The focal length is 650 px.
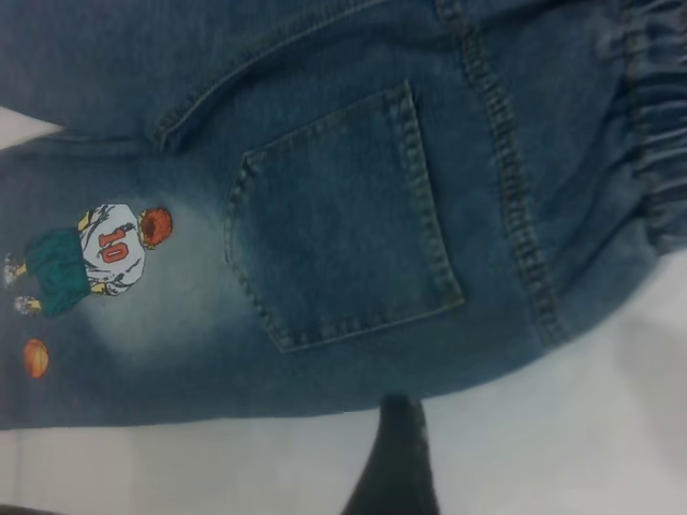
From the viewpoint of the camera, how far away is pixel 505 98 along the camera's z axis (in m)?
0.292

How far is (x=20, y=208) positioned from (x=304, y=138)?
236 mm

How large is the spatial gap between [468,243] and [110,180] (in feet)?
0.789

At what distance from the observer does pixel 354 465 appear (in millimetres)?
335

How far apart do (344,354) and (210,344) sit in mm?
89

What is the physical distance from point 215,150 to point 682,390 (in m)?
0.263

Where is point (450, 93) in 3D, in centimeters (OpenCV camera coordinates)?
(5.3, -7.9, 30.6)

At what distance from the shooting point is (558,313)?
11.05 inches

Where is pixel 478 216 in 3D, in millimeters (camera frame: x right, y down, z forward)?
(64, -21, 298)

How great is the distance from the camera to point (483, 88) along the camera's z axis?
29.7 centimetres

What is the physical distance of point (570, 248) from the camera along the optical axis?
0.277 meters

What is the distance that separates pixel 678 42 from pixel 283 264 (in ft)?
0.681

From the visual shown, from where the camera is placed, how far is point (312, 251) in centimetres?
34.4

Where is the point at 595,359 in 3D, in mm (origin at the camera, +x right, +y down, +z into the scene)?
(109, 41, 278)

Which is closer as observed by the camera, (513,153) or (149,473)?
(513,153)

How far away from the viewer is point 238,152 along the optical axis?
368mm

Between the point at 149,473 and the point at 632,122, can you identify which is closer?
the point at 632,122

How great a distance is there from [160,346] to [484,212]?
215mm

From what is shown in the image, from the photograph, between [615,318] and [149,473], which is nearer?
[615,318]

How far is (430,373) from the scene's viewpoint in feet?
1.021

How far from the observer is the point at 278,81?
0.352 meters
